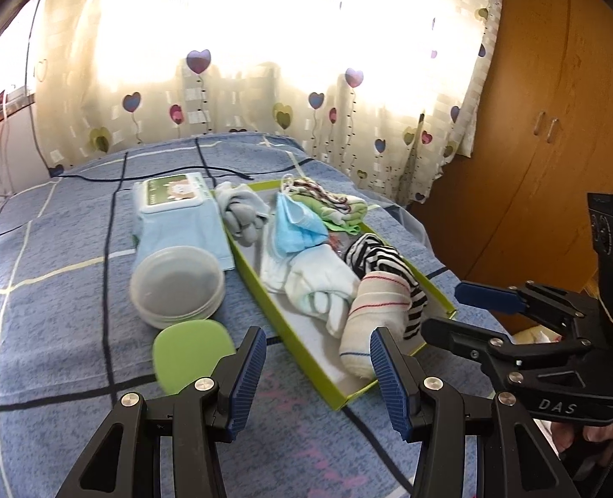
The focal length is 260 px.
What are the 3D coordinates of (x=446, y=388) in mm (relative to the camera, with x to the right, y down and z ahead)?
(46, 45, 67)

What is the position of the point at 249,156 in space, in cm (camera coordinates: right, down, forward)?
(-11.4, -18.7, 49.2)

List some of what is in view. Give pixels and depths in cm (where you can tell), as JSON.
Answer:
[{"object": "blue checked bed", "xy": [54, 279]}, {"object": "clear lidded tub", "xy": [178, 286]}, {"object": "wooden wardrobe", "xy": [551, 131]}, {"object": "grey sock", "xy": [241, 214], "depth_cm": 24.6}, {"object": "green tray", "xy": [439, 299], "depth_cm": 23.7}]

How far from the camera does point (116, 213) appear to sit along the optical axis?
0.967 feet

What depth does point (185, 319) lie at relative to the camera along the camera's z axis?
0.142 metres

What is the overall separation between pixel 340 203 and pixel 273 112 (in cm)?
49.4

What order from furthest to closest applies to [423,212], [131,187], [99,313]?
[423,212]
[131,187]
[99,313]

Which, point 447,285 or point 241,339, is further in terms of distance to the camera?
point 447,285

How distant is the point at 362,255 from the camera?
0.825ft

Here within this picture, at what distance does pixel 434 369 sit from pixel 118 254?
0.350m

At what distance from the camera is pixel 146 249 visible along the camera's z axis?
0.631 feet

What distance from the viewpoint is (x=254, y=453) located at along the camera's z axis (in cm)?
13.0

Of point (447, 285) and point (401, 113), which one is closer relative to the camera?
point (447, 285)

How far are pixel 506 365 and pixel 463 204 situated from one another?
0.954 m

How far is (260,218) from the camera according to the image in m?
0.266

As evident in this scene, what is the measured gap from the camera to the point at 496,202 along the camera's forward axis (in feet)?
2.436

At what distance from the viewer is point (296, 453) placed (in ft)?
0.441

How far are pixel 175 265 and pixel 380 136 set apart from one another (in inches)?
30.17
